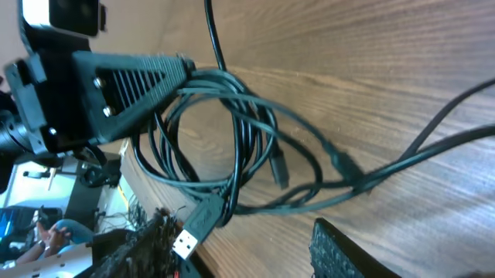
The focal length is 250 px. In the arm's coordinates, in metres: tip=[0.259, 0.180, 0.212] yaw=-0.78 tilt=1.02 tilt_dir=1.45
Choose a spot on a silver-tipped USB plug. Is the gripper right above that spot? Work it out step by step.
Silver-tipped USB plug: pixel (188, 241)
Going straight down, the gripper lands at: (405, 224)
Offset right in the picture ≈ -0.073 m
Offset up in the picture ≈ -0.010 m
Picture right, in the arm's axes = (cos(yaw), sin(yaw)) = (cos(-0.78), sin(-0.78)) = (0.711, -0.703)
Picture up, in the arm's axes = (-sin(yaw), cos(yaw)) = (0.703, 0.711)
Move = offset right * picture right + offset up * picture up = -0.073 * (0.711, -0.703) + (-0.010) * (0.703, 0.711) = (-0.059, 0.044) m
Target = tip + move = (0.259, 0.180) + (-0.059, 0.044) = (0.200, 0.224) m
Distance to move = sqrt((-0.059)^2 + 0.044^2) = 0.074 m
Lined up (within 0.02 m)? 0.074 >= 0.02, so no
